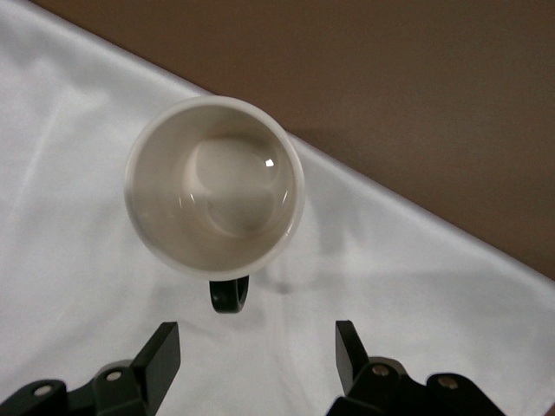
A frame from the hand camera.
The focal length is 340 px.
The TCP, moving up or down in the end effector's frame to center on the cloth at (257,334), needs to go 0.050 m down.
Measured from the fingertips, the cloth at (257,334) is 0.107 m away.
